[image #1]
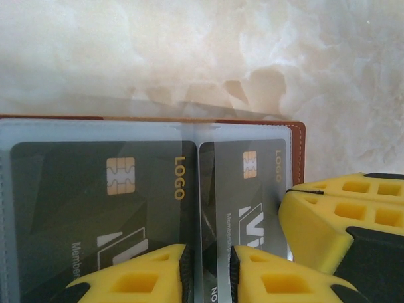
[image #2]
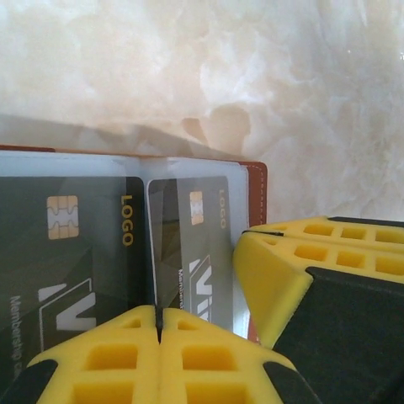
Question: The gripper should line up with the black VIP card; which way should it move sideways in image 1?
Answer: left

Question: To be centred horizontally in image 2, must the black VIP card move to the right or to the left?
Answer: right

